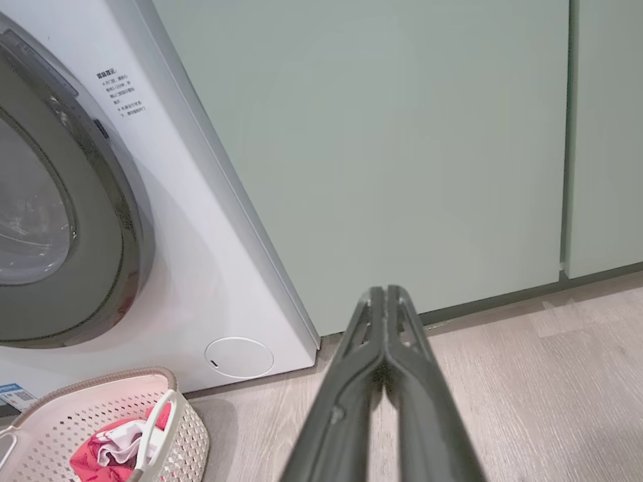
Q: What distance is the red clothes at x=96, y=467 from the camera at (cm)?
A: 57.5 cm
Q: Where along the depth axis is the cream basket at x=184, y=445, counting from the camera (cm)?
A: 57.2 cm
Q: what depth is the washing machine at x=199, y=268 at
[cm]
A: 57.4 cm
